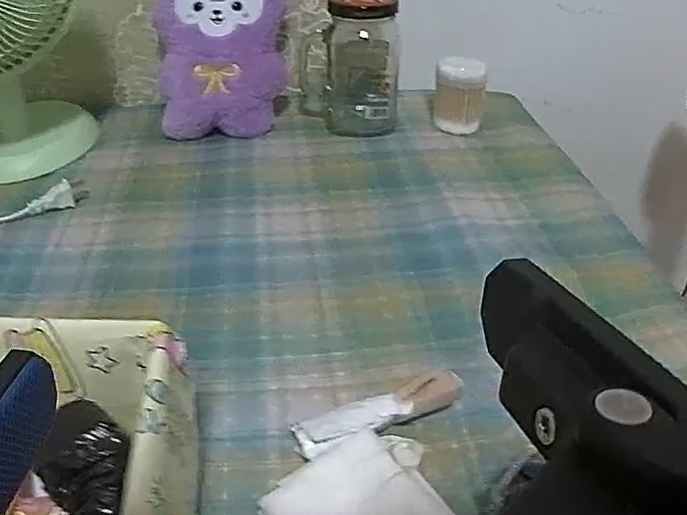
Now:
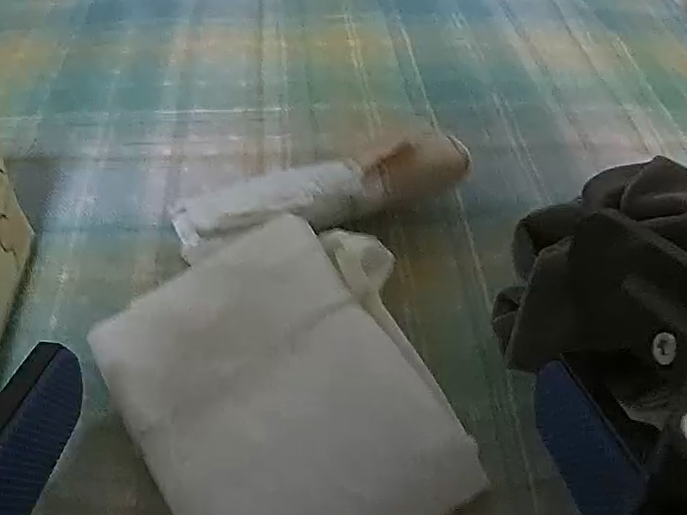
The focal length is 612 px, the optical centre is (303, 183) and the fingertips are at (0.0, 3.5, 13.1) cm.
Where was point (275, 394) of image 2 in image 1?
out of view
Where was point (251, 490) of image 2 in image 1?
out of view
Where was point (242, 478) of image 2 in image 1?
out of view
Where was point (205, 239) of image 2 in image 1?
[316, 444]
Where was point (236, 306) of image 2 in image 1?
[343, 480]
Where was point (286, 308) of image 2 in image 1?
[370, 480]
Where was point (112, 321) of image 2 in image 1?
[271, 493]
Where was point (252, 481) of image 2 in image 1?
out of view
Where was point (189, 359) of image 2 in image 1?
[320, 509]
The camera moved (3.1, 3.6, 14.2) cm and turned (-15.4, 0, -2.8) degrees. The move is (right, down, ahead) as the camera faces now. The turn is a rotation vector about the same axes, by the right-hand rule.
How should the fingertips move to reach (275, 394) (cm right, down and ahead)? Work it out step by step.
Match in image 1: out of view, so can't triangulate
Estimated depth ≈ 13.6 cm
Right of the camera ≈ -0.7 cm
Down from the camera ≈ 4.9 cm
From the fingertips = (right, down, depth) - fingertips = (-0.7, 4.9, 13.6) - (0.0, 3.5, 13.1) = (-0.7, 1.4, 0.5) cm
Is that point where the fingertips would close? maybe
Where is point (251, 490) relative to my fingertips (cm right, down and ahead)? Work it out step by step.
Match in image 1: out of view, so can't triangulate
Estimated depth ≈ 12.5 cm
Right of the camera ≈ -1.2 cm
Down from the camera ≈ 6.9 cm
From the fingertips = (right, down, depth) - fingertips = (-1.2, 6.9, 12.5) - (0.0, 3.5, 13.1) = (-1.2, 3.4, -0.6) cm
Is that point where the fingertips would close? no
